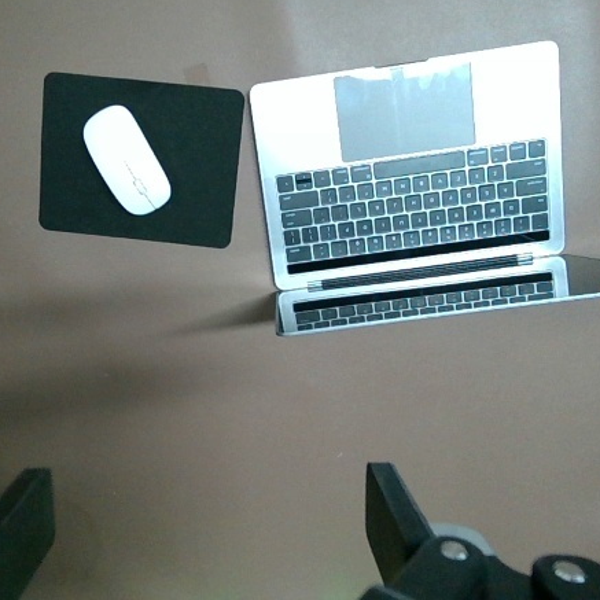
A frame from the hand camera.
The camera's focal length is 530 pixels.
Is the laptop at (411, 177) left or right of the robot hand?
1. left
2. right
2. right
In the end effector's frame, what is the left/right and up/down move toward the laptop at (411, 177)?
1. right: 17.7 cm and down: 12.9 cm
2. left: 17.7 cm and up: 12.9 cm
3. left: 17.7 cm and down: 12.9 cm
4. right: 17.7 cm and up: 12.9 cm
4. right: 17.7 cm and up: 12.9 cm
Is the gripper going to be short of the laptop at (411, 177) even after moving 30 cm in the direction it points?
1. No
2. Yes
2. Yes
